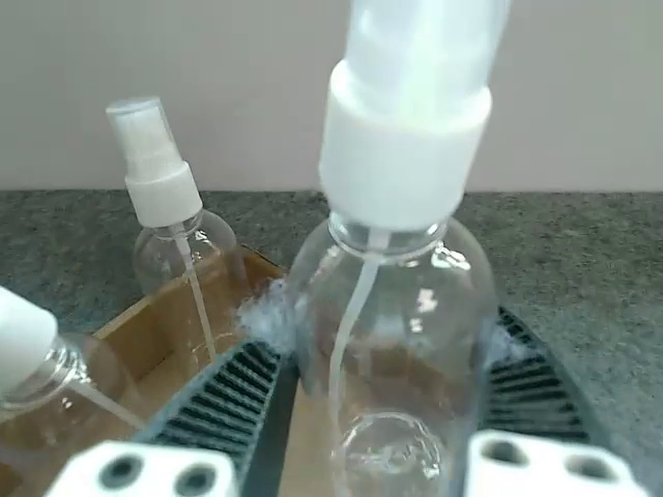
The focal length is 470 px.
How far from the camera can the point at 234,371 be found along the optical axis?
0.328ft

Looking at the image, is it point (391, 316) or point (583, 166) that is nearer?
point (391, 316)

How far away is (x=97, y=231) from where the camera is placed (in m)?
0.320

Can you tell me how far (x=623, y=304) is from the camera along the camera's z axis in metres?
0.262

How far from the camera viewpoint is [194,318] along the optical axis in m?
0.193

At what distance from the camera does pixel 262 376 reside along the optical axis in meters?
0.099

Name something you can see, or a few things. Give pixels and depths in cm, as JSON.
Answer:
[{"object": "capped bottle", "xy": [399, 300], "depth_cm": 8.6}]

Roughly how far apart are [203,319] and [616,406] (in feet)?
0.635

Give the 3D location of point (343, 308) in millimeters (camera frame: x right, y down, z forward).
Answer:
(2, 11, 88)

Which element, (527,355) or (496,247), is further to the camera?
(496,247)

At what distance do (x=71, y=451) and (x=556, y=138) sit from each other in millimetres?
312

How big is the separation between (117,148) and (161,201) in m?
0.202

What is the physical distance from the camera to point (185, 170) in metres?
0.162

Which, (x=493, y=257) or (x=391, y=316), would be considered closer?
(x=391, y=316)

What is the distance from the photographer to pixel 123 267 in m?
0.295

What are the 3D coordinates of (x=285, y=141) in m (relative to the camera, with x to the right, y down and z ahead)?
(-0.031, -0.073, 0.318)

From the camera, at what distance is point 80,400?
0.138 metres

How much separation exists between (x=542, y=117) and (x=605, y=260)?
3.84 inches
